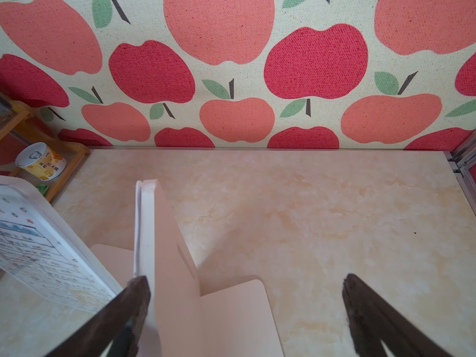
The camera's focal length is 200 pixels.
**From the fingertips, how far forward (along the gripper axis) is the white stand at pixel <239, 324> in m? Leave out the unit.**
0.133

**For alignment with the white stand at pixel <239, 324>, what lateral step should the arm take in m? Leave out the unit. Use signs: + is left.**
+0.009

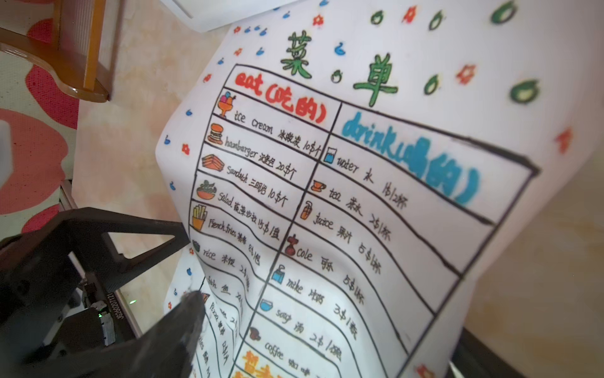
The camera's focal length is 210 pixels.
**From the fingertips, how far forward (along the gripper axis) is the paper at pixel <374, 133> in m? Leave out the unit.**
0.037

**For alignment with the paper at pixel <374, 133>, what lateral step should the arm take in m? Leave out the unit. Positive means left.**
-0.033

